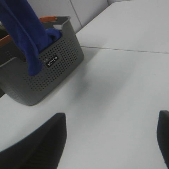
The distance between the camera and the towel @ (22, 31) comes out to 0.410 meters.
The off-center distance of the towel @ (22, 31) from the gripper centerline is 0.196 meters to the left.
